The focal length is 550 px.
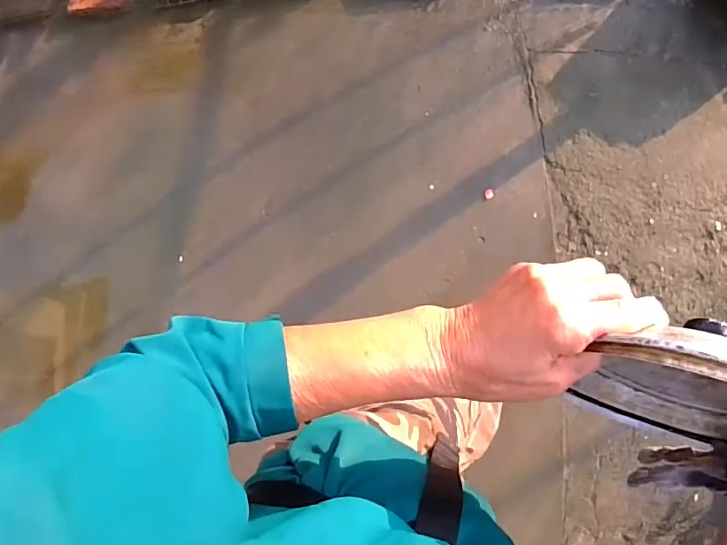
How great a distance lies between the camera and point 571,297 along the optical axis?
0.270 metres

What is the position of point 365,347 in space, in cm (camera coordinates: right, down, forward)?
(0.2, 4.2, 30.2)

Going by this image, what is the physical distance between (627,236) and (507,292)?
1.082m

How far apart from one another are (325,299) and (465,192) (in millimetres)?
423

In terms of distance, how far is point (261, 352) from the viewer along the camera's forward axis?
1.008 feet

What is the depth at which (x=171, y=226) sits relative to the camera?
4.470 feet

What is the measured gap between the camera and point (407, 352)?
0.298 m

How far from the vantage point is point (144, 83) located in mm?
1446

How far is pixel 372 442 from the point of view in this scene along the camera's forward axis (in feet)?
1.505

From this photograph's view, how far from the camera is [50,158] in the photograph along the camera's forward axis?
1.454 metres

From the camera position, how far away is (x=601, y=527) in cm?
110.0

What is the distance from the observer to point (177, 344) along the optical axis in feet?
0.999

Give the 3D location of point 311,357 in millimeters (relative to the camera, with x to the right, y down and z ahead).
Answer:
(-29, 48, 303)

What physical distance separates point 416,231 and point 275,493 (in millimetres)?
933

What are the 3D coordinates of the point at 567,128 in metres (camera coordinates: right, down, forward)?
(0.521, -0.366, 1.288)
